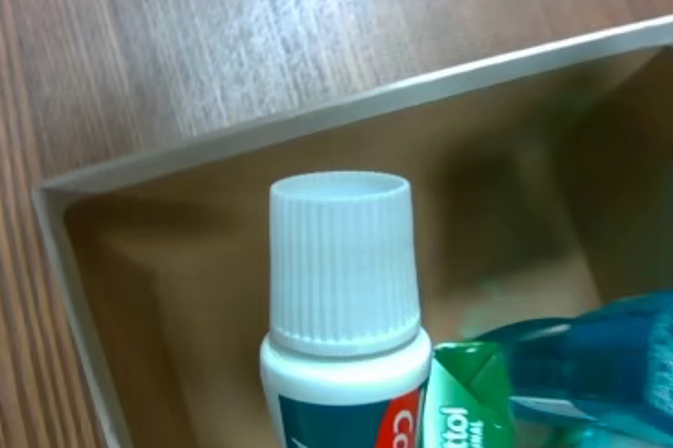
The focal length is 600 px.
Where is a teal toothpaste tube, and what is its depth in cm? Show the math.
Position in the image: (347, 343)
Edge pixels: (270, 403), (419, 403)
Apparent size = 419 - 270 = 149 px
True size ~ 1.6 cm
Depth = focal length * true size / apparent size = 600 * 1.6 / 149 = 6.4 cm
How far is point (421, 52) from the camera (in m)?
0.264
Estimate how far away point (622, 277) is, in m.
0.235
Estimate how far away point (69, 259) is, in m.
0.136
